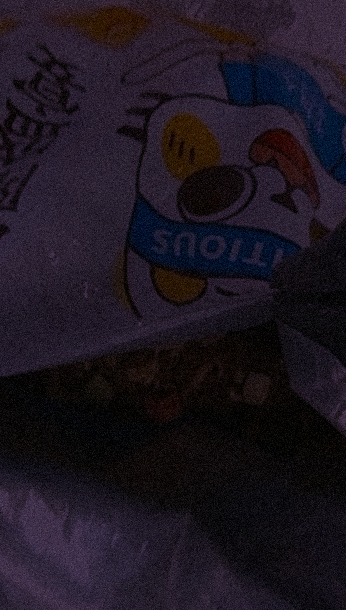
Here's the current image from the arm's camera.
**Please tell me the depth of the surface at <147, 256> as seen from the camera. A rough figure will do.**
6 inches.

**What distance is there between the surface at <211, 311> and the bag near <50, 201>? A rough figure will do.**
2 inches.

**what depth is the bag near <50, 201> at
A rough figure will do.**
7 inches.

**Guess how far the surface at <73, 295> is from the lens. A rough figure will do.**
6 inches.

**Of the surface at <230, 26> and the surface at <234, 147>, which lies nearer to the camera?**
The surface at <234, 147>.

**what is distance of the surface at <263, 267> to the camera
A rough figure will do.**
6 inches.

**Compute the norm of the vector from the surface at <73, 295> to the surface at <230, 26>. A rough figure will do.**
11 inches.

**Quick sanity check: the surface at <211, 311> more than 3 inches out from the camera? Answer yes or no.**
Yes.

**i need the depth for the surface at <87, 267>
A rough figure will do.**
6 inches.

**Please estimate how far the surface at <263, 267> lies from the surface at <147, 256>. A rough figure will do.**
1 inch.

